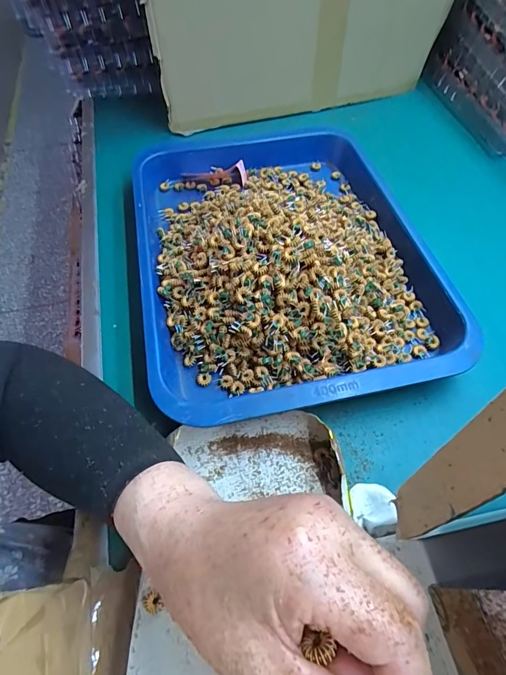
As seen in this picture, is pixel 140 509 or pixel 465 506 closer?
pixel 465 506

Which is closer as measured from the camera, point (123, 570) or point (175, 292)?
point (123, 570)

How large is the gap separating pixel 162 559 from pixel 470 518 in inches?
6.56

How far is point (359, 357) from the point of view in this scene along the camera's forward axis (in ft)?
1.12

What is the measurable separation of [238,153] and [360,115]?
0.27m

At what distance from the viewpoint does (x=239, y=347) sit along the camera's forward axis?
0.35 meters

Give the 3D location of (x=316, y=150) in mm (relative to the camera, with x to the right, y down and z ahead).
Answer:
(86, -256, 532)

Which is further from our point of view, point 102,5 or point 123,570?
point 102,5

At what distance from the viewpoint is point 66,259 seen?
141.2 cm

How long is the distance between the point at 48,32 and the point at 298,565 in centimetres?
72.5

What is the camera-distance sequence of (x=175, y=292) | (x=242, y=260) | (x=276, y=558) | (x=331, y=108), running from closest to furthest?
(x=276, y=558)
(x=242, y=260)
(x=175, y=292)
(x=331, y=108)

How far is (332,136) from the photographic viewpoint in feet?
1.72

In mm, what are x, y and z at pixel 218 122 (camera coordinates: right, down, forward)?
(-52, -326, 588)

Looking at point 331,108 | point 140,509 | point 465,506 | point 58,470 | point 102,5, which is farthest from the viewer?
point 331,108

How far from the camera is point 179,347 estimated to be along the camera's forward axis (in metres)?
0.36

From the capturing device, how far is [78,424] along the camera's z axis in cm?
24.3

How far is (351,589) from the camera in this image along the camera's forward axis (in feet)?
0.44

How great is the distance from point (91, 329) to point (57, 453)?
176 millimetres

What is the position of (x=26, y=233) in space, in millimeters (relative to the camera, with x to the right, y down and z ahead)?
(-888, -407, 1522)

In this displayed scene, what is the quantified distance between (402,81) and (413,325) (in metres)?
0.49

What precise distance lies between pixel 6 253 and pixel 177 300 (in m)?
1.41

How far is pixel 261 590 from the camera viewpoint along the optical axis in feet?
0.46

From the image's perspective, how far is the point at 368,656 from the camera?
0.13 metres
